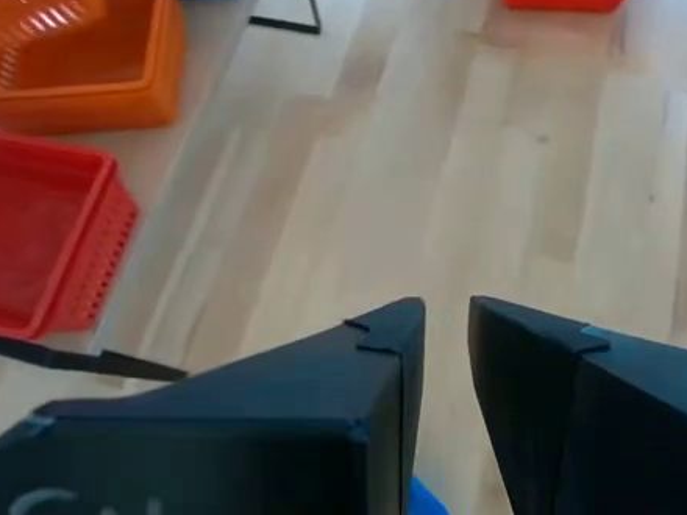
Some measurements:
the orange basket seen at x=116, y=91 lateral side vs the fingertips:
left
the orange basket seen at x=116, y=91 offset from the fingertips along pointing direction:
0.237 meters
